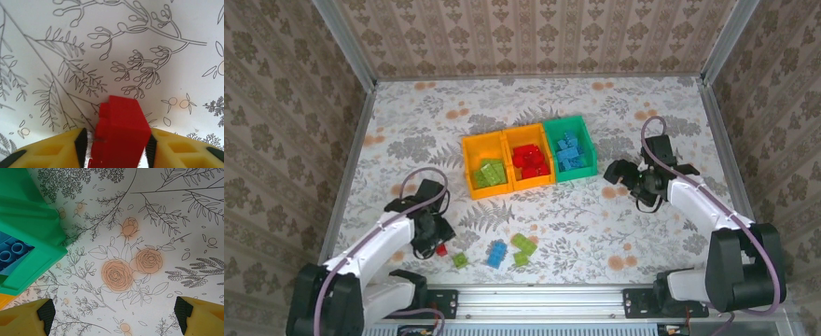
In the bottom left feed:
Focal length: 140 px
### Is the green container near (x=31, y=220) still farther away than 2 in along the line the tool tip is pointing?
Yep.

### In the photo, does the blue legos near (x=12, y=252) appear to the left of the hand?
Yep.

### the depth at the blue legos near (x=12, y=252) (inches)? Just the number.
6.6

